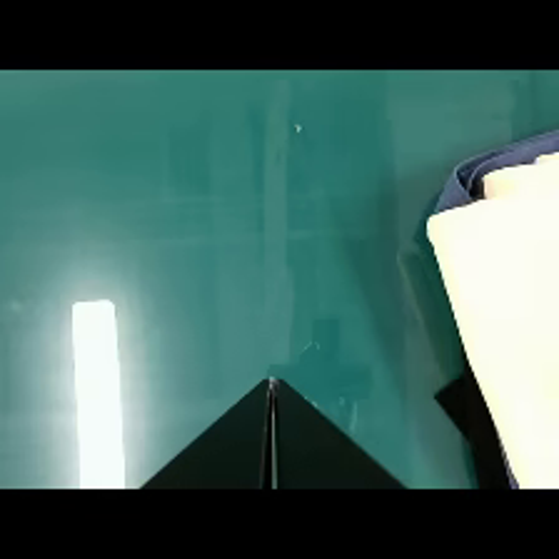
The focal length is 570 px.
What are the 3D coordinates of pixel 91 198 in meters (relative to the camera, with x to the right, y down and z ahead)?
(-0.113, -0.084, 0.428)

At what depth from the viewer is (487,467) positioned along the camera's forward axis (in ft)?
1.291

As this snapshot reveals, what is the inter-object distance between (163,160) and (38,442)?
0.746ft

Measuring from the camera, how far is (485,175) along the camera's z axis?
38.9 cm

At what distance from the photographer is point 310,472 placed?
0.109 m

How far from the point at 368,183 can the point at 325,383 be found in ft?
0.483

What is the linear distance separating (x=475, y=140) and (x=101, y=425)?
1.115 feet

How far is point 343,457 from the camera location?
0.114 m

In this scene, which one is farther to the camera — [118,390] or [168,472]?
[118,390]

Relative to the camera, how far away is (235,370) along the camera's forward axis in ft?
1.355

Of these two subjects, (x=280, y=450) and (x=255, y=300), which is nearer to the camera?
(x=280, y=450)

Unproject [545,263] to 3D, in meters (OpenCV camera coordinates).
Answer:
(0.180, -0.028, 0.341)

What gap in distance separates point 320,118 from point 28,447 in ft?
1.056

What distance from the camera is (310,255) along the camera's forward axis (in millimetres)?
414

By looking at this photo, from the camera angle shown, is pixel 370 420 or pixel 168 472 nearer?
pixel 168 472

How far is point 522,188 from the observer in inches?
14.69

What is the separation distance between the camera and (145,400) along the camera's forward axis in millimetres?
417

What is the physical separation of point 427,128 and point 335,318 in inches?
6.00

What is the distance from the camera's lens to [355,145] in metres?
0.416

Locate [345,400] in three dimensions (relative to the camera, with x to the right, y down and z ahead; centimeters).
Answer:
(7.3, 6.4, 40.6)

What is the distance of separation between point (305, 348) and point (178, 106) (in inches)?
8.01
